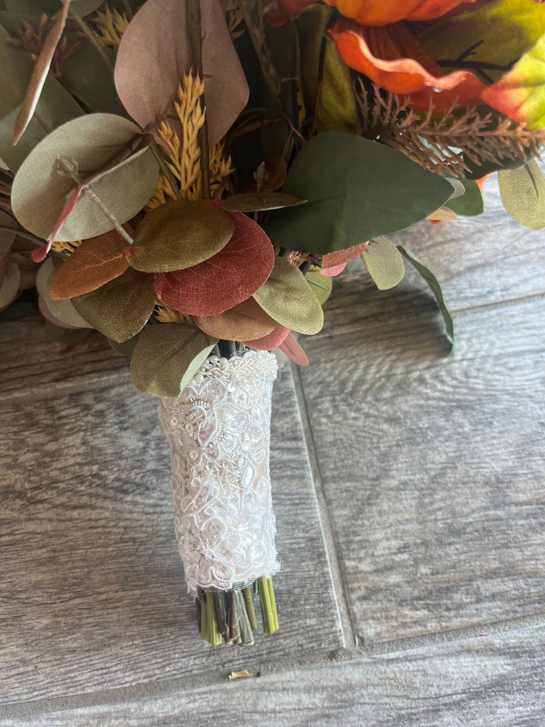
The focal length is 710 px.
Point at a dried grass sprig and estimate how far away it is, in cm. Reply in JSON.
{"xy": [189, 148], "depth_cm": 28.0}
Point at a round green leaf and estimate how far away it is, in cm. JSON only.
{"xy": [352, 194], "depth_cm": 28.0}
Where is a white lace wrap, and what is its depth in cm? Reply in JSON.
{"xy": [222, 470], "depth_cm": 37.3}
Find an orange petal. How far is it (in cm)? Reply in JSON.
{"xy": [403, 66], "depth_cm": 22.9}
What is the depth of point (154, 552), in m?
0.45
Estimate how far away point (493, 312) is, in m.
0.51
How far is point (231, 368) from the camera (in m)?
0.36
